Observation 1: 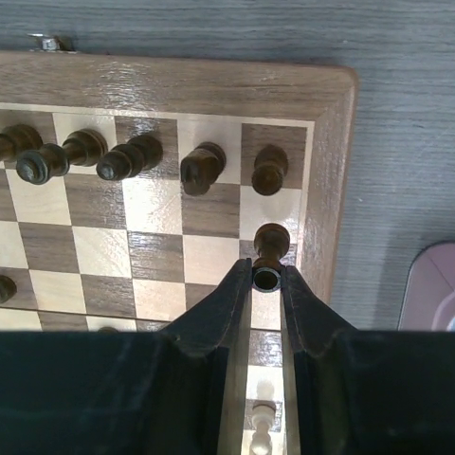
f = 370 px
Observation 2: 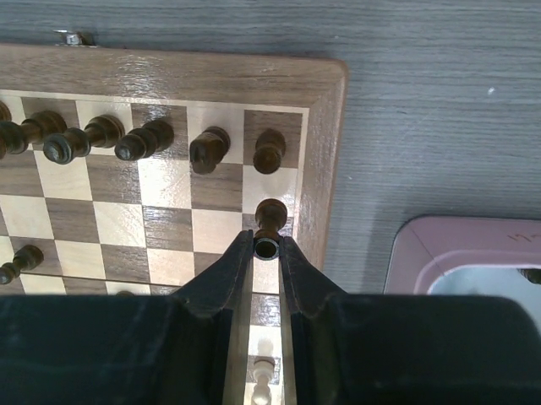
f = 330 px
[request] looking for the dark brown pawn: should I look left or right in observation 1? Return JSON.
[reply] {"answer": "left"}
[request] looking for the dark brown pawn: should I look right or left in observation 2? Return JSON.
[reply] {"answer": "left"}
